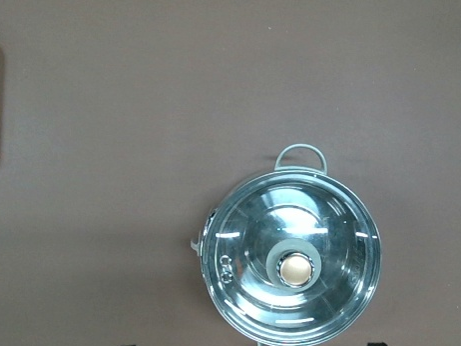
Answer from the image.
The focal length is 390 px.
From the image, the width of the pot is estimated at 24.6 cm.
